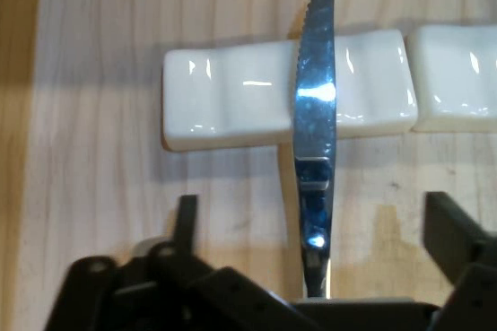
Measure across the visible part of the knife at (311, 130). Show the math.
Physical span ≈ 1.7 cm
Endpoints: (293, 130), (335, 130)
Span in the image = 335 - 293 = 42 px
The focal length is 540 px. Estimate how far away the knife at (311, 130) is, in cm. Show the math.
Distance = focal length * physical span / span in the image = 540 * 1.7 / 42 = 21.9 cm
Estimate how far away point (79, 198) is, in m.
0.247
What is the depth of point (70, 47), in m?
0.261
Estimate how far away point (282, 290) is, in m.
0.230
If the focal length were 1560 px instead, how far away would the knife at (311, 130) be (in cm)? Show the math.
Distance = focal length * physical span / span in the image = 1560 * 1.7 / 42 = 63.1 cm
